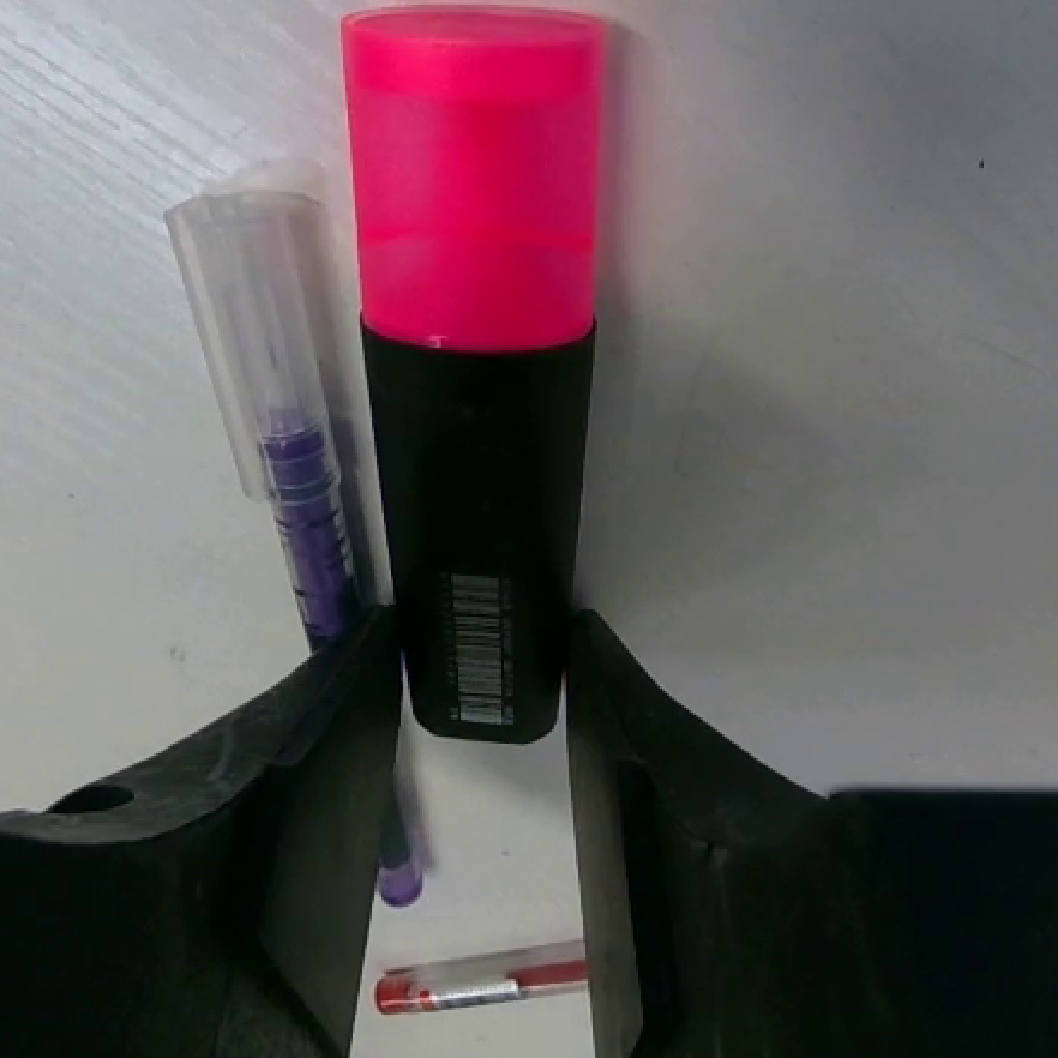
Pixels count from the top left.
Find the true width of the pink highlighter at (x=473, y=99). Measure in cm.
2.6 centimeters
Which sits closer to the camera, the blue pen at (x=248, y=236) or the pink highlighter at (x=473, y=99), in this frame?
the pink highlighter
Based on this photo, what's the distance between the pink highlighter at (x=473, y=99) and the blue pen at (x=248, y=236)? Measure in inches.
1.5 inches
